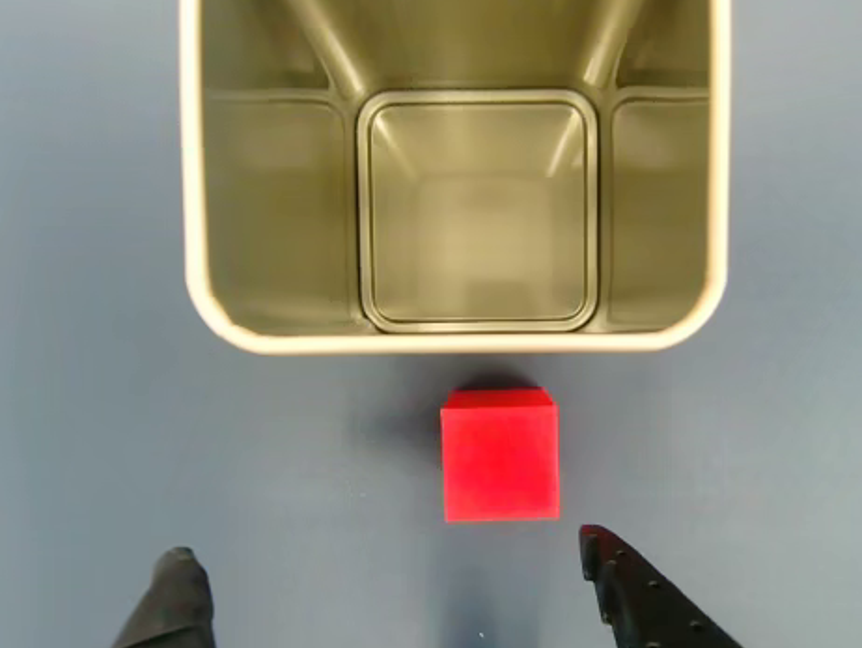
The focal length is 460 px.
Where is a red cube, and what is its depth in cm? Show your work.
Pixel: (499, 452)
Opposite edges: (442, 457), (556, 453)
Apparent size = sqrt((556 - 442)^2 + (457 - 453)^2) = 114 px
True size ≈ 3.5 cm
Depth = focal length * true size / apparent size = 460 * 3.5 / 114 = 14.1 cm
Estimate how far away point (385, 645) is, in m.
0.185
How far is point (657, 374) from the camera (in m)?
0.175
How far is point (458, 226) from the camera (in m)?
0.170
